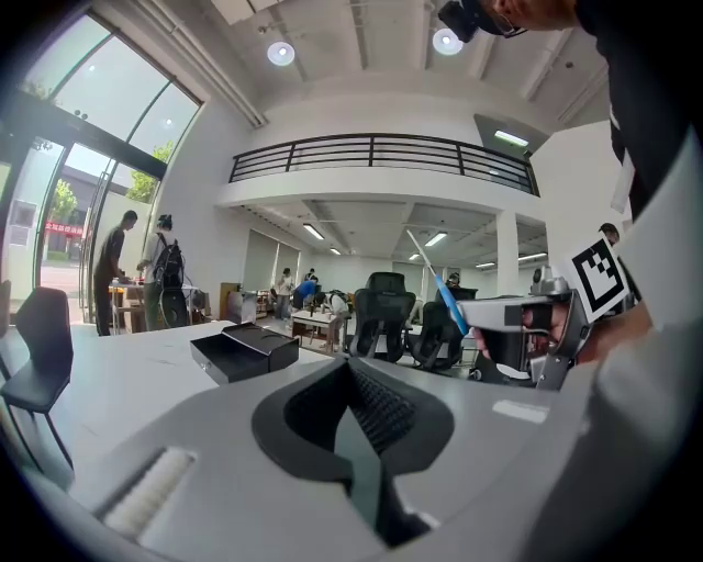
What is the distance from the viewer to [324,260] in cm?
570.5

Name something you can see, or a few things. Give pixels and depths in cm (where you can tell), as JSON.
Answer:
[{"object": "scissors", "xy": [444, 289]}, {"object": "container", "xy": [243, 349], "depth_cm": 47.5}]

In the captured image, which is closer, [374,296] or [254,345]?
[254,345]

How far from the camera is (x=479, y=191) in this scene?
6.482 ft

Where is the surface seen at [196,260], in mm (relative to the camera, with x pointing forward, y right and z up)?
(2630, -3055, 364)

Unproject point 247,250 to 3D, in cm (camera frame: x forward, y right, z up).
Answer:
(408.7, -274.1, 76.4)

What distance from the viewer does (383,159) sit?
240.2cm

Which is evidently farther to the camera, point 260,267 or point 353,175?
point 260,267

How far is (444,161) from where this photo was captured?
2240mm

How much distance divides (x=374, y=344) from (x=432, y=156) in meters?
3.061

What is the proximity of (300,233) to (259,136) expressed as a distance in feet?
9.896

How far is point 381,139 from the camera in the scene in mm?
2420

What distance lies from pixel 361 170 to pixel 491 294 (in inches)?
237.62

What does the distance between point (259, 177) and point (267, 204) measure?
885mm

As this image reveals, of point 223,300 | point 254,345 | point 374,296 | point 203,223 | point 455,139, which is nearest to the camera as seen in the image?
point 254,345

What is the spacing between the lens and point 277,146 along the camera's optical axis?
2755 millimetres

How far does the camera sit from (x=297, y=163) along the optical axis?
8.852ft

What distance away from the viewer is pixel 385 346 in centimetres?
133.2
